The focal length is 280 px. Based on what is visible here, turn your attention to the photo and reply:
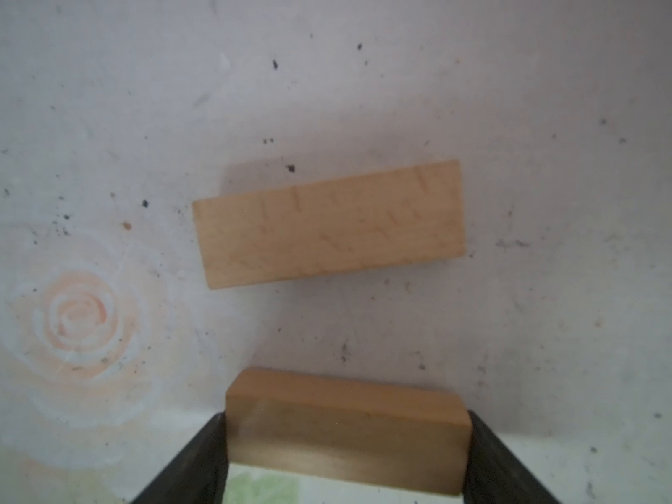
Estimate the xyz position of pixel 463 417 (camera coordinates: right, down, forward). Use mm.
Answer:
(38, 46, 80)

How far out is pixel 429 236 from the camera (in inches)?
3.00

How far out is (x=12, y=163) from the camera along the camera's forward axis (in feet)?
0.334

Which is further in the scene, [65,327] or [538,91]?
[65,327]

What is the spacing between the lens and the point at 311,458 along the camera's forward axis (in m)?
0.084

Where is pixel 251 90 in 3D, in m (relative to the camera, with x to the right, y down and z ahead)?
(-0.026, -0.047, 0.091)

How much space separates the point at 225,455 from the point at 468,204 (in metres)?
0.104

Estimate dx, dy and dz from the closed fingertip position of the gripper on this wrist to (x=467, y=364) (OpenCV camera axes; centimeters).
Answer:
(4.3, -1.9, 0.2)

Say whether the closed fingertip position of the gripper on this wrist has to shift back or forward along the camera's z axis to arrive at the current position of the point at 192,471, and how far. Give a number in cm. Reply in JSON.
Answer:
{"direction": "back", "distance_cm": 2.4}

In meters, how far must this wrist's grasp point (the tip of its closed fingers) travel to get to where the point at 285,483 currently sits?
0.038

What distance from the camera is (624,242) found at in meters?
0.085

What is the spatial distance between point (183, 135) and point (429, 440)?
0.384ft

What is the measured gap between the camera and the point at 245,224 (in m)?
0.081

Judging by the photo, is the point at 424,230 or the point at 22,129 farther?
the point at 22,129

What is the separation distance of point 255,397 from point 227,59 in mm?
98

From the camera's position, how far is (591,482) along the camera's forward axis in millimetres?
94

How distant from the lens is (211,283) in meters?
0.084

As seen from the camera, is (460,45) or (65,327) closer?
(460,45)

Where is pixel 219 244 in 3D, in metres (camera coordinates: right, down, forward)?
(-0.033, -0.002, 0.082)

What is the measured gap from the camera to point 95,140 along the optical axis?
0.321 ft

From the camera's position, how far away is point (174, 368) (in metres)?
0.104

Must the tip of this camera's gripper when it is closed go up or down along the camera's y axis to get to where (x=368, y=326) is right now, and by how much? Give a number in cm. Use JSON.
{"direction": "up", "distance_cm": 3.1}

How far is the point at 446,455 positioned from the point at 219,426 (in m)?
0.068

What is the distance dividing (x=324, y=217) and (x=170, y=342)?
0.243ft

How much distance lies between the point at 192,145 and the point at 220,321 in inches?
2.21
